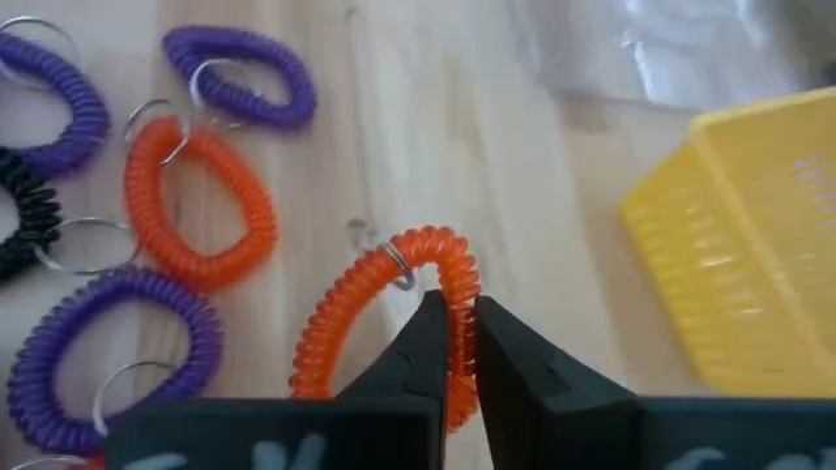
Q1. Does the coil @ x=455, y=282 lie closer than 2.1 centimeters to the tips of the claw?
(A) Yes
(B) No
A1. (A)

